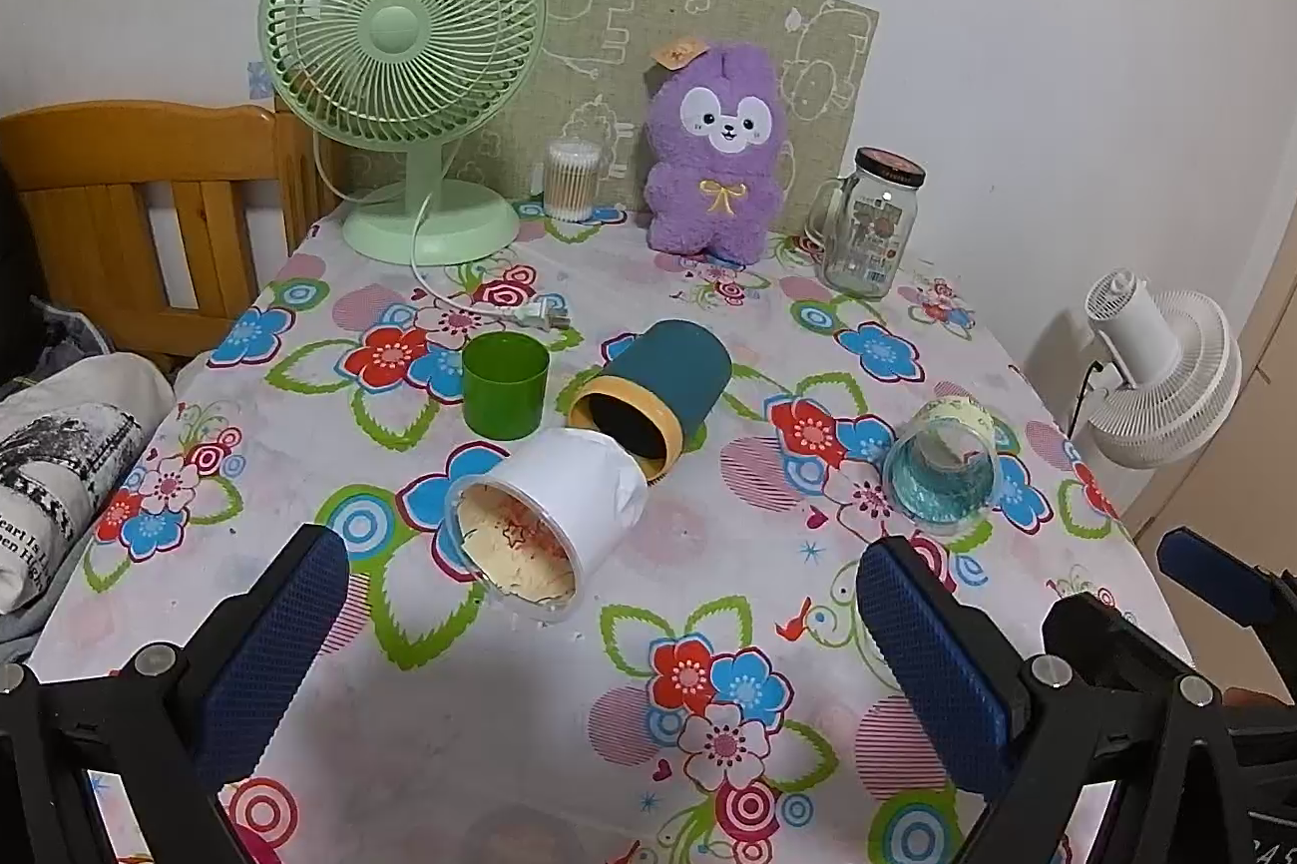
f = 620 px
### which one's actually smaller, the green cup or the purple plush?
the green cup

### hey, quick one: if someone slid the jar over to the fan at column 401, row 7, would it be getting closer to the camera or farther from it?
closer

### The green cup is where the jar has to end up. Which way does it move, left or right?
left

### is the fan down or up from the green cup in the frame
up

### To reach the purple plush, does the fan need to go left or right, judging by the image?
right

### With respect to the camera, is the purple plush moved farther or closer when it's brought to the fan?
closer

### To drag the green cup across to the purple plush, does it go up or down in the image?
up

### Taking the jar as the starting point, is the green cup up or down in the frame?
down

